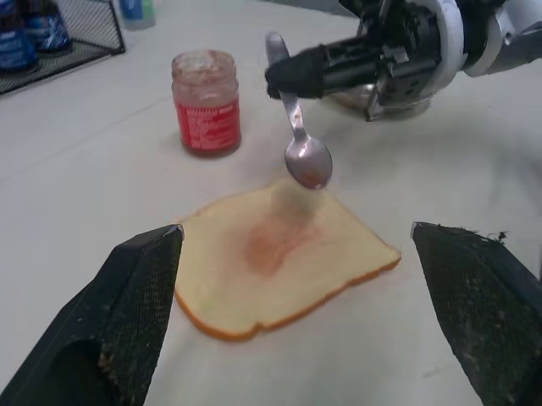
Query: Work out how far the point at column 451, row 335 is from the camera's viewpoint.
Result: Roughly 3.2 inches.
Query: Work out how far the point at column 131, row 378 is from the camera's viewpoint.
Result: Roughly 2.6 inches.
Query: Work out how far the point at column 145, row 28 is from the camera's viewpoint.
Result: Roughly 22.7 inches.
